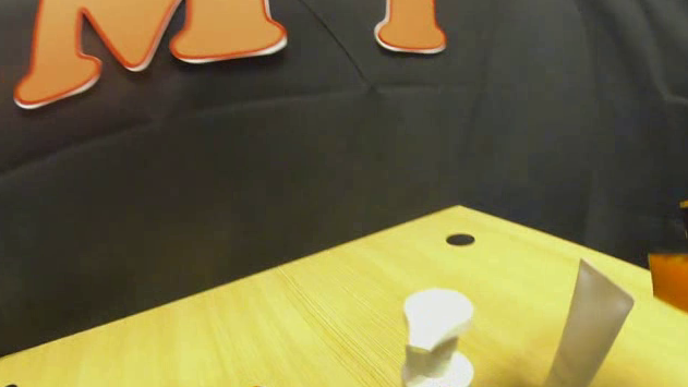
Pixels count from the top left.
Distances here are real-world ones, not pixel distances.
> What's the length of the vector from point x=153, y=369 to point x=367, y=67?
58.4 cm
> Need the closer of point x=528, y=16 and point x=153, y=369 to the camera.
Point x=153, y=369
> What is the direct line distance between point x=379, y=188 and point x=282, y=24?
35.0 cm
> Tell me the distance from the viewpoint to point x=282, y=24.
42.7 cm
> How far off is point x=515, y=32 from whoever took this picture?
62.9 cm
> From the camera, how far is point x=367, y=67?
52.2 cm
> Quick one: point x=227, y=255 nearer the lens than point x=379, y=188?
Yes
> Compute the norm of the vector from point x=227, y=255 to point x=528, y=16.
78.3 cm
